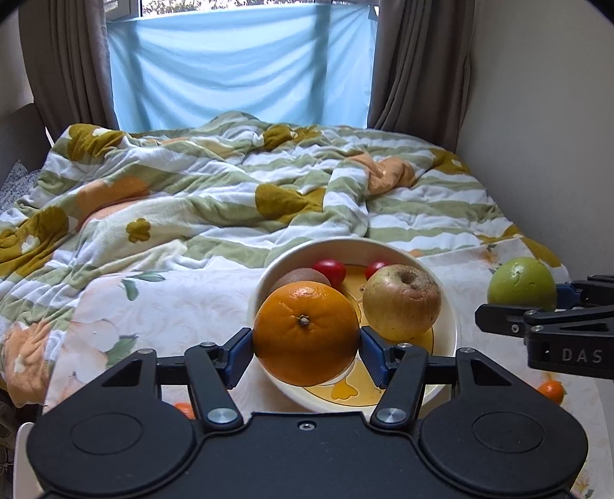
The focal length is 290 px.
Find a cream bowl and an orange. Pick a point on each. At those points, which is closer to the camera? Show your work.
Cream bowl: at (363, 251), depth ≈ 31.7 cm
Orange: at (306, 326), depth ≈ 12.4 cm
Comparison: 12.4 < 31.7
Closer to the camera: orange
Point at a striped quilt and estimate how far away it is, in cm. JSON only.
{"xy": [122, 222], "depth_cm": 58.7}
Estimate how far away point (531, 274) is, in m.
0.13
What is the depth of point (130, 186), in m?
0.68
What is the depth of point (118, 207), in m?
0.63
